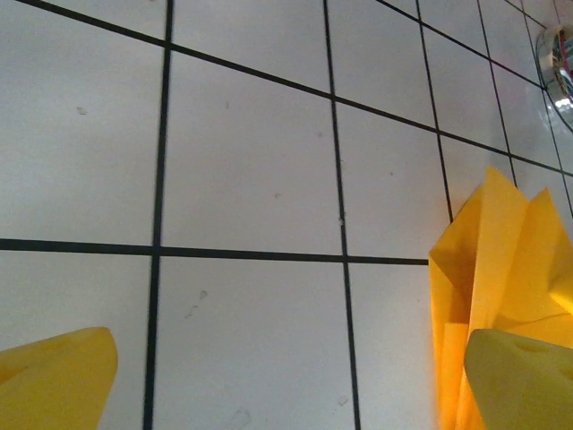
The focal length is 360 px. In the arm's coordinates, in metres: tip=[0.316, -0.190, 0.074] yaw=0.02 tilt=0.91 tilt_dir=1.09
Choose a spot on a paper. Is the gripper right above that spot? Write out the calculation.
Paper: pixel (502, 260)
Spot straight below the gripper: (206, 338)
Error right in the picture: about 0.191 m
Error up in the picture: about 0.046 m
Picture right, in the arm's axes = (cos(yaw), sin(yaw)) = (cos(0.02), sin(0.02)) = (1.000, 0.020)
Picture up, in the arm's axes = (-sin(yaw), cos(yaw)) = (-0.020, 1.000)
Move = error right * picture right + error up * picture up = 0.191 * (1.000, 0.020) + 0.046 * (-0.020, 1.000) = (0.190, 0.050) m
New position = tip + move = (0.316, -0.190) + (0.190, 0.050) = (0.506, -0.140) m
Distance to move = sqrt(0.190^2 + 0.050^2) = 0.196 m
Lined up (within 0.02 m)? 0.196 >= 0.02, so no
